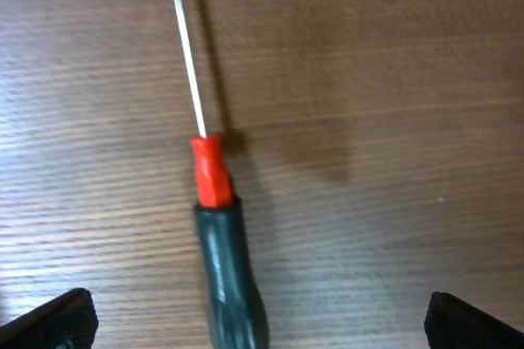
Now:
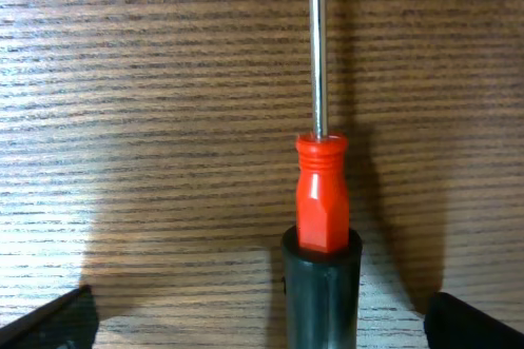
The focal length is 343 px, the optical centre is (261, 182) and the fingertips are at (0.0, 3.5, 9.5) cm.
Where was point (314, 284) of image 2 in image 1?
[213, 228]
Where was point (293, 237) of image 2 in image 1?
[198, 201]
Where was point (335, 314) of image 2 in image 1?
[230, 248]
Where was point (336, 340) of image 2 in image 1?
[234, 267]
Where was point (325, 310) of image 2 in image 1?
[222, 245]
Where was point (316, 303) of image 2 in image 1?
[217, 241]
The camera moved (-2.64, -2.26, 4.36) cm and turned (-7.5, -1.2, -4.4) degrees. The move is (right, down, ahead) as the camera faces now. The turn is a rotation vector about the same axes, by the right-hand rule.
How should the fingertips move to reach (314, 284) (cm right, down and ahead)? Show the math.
In image 1: (213, 228)
Lens distortion: small
Without the rotation = (213, 228) rotated by (7.5, 1.2, 4.4) degrees = (219, 179)
Disparity in y = 179 - 284 = -105 px
Pixels from centre = 179 - 182 = -3 px
Depth = (focal length * move down - pixels from centre * move ahead) / disparity = (343 * (-2.26) - (-3) * 4.36) / (-105) = (-775.18 - (-13.08)) / (-105) = -762.1 / (-105) = 7.3 cm
Right of the camera = (x - centre x) * depth / focal length = (314 - 261) * 7.3 / 343 = 1.1 cm
Down from the camera = (y - centre y) * depth / focal length = (284 - 182) * 7.3 / 343 = 2.2 cm
Offset = (right, down, depth) - fingertips = (1.1, 2.2, 7.3) - (0.0, 3.5, 9.5) = (1.1, -1.3, -2.2) cm
Between the fingers? no
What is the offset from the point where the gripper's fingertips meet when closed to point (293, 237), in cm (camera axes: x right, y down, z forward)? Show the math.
In image 1: (198, 201)
Lens distortion: small
Without the rotation = (198, 201) rotated by (7.5, 1.2, 4.4) degrees = (206, 151)
Disparity in x = 206 - 293 = -87 px
Pixels from centre = 206 - 261 = -55 px
Depth = (focal length * move right - pixels from centre * move ahead) / disparity = (343 * (-2.64) - (-55) * 4.36) / (-87) = (-905.52 - (-239.8)) / (-87) = -665.72 / (-87) = 7.7 cm
Right of the camera = (x - centre x) * depth / focal length = (293 - 261) * 7.7 / 343 = 0.7 cm
Down from the camera = (y - centre y) * depth / focal length = (237 - 182) * 7.7 / 343 = 1.2 cm
Offset = (right, down, depth) - fingertips = (0.7, 1.2, 7.7) - (0.0, 3.5, 9.5) = (0.7, -2.3, -1.8) cm
Between the fingers? no
